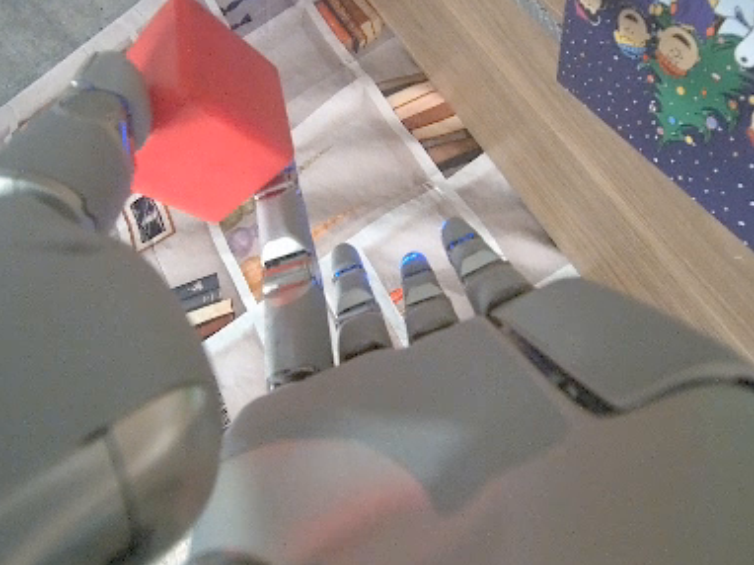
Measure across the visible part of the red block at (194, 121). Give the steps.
Physical size ≈ 6.0 cm
Edge pixels: (138, 190), (254, 50)
Size in pixels = √((254 - 138)² + (190 - 50)²) = 182 px
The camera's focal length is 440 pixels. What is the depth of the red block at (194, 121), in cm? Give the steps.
Distance = focal length × physical size / size in pixels = 440 × 6.0 / 182 = 14.5 cm
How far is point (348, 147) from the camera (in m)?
0.665
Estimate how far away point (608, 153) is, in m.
0.357
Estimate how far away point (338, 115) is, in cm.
68.3
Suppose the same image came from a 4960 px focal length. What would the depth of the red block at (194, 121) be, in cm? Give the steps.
Distance = focal length × physical size / size in pixels = 4960 × 6.0 / 182 = 163.5 cm
